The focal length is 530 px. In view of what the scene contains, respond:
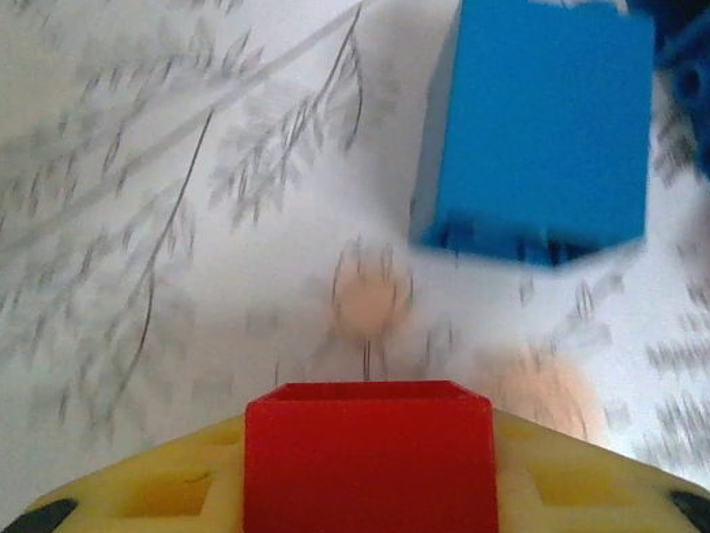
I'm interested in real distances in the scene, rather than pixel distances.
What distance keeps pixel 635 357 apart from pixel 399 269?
5.1 cm

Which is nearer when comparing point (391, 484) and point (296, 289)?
point (391, 484)

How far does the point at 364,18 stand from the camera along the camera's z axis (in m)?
0.115

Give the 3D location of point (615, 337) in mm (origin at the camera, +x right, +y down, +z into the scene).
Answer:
(53, 14, 107)

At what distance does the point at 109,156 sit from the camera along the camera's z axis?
10.8 cm

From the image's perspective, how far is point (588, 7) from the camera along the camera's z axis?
83 mm

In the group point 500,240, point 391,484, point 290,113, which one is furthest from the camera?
point 290,113

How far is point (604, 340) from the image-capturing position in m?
0.106

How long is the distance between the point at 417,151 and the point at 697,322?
6.7 centimetres

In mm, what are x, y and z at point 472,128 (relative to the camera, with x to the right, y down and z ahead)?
(18, -21, 79)

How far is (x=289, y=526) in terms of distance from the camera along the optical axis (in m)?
0.066

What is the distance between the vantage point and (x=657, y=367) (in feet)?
0.348

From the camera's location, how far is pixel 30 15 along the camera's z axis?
4.42 inches

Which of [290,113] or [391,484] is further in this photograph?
[290,113]

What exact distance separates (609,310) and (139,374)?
9.4 centimetres

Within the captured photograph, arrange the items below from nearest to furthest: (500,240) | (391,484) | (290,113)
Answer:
(391,484) → (500,240) → (290,113)

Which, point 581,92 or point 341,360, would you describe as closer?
point 581,92

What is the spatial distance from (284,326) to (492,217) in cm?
4.8

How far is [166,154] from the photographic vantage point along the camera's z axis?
0.109 metres

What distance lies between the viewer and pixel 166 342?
0.103 metres

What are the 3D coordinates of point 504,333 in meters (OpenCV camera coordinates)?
(0.030, 0.013, 0.106)

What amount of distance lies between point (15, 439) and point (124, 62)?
7.8 centimetres

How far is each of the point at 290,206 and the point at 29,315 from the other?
55 millimetres
